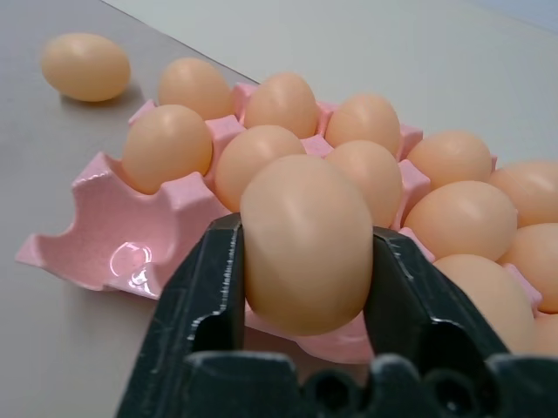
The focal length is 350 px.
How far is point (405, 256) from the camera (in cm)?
7.4
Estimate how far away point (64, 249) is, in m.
0.134
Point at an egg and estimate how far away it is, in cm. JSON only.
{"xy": [305, 196], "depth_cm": 8.2}
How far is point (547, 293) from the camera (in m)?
0.136
